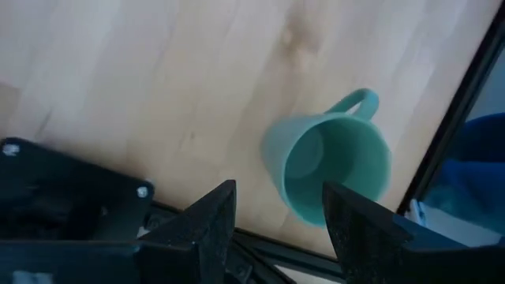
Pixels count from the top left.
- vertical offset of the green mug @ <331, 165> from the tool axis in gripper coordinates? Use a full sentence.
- The up/down offset of the green mug @ <331, 165> from the tool axis, in the end effector's frame, is 5.4 cm down.
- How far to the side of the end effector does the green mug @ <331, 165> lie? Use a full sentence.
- With respect to the gripper tips, the lateral displacement of the green mug @ <331, 165> is 6.8 cm to the right.
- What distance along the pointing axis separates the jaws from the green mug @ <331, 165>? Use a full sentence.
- The fingertips would draw level with the green mug @ <331, 165> after a forward move of 14.3 cm.
